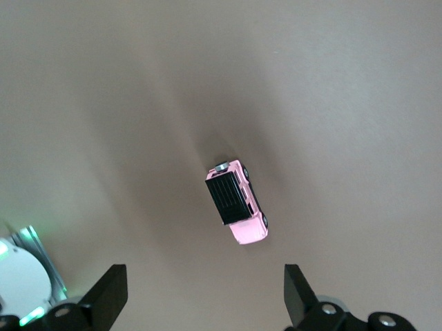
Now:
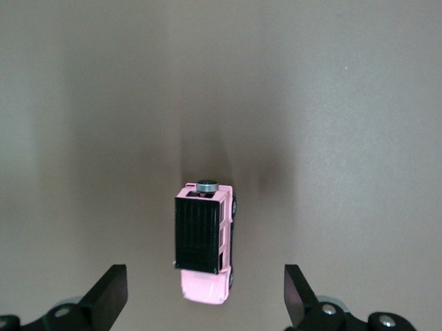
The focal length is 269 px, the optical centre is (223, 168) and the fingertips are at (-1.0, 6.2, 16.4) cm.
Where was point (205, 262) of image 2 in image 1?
[240, 212]
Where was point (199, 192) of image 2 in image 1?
[218, 171]
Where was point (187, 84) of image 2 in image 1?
[181, 108]
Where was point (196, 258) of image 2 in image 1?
[233, 212]
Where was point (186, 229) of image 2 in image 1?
[220, 197]
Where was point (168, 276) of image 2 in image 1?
[224, 235]
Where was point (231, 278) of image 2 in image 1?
[264, 220]
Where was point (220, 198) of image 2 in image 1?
[232, 169]
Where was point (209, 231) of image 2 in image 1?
[234, 192]
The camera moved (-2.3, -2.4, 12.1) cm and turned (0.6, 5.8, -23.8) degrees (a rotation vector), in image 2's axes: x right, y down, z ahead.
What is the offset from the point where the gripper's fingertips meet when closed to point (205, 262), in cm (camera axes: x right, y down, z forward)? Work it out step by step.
Match in image 1: (240, 212)
Lens distortion: small
With the camera's turn undone = (240, 212) rotated by (-0.6, -5.8, 23.8) degrees = (194, 212)
Parallax in y = 212 − 262 = -50 px
Pixels from centre = 212 − 168 = 44 px
Depth = (focal length × move down − pixels from centre × move ahead) / parallax = (269 × (-2.4) − 44 × 12.1) / (-50) = (-645.6 − 532.4) / (-50) = -1178 / (-50) = 23.6 cm
Right of the camera = (x − centre x) × depth / focal length = (205 − 223) × 23.6 / 269 = -1.6 cm
Down from the camera = (y − centre y) × depth / focal length = (262 − 168) × 23.6 / 269 = 8.2 cm
Offset = (right, down, depth) − fingertips = (-1.6, 8.2, 23.6) − (-1.0, 6.2, 16.4) = (-0.6, 2.0, 7.2) cm
Between the fingers? no
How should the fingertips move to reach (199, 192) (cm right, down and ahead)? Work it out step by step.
Match in image 1: (218, 171)
Lens distortion: small
With the camera's turn undone = (218, 171) rotated by (-0.6, -5.8, 23.8) degrees = (190, 166)
Parallax in y = 166 − 192 = -26 px
Pixels from centre = 166 − 168 = -2 px
Depth = (focal length × move down − pixels from centre × move ahead) / parallax = (269 × (-2.4) − (-2) × 12.1) / (-26) = (-645.6 − (-24.2)) / (-26) = -621.4 / (-26) = 23.9 cm
Right of the camera = (x − centre x) × depth / focal length = (199 − 223) × 23.9 / 269 = -2.1 cm
Down from the camera = (y − centre y) × depth / focal length = (192 − 168) × 23.9 / 269 = 2.1 cm
Offset = (right, down, depth) − fingertips = (-2.1, 2.1, 23.9) − (-1.0, 6.2, 16.4) = (-1.1, -4.1, 7.5) cm
Between the fingers? no
